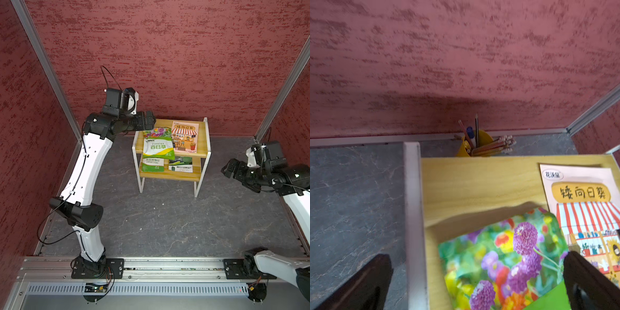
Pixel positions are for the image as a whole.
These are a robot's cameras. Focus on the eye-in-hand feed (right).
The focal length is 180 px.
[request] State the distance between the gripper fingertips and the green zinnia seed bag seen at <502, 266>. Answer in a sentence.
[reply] The distance separating the green zinnia seed bag seen at <502, 266> from the fingertips is 0.062 metres.
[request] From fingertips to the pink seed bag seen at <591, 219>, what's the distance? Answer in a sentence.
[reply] From the end effector fingertips to the pink seed bag seen at <591, 219> it is 0.164 metres.
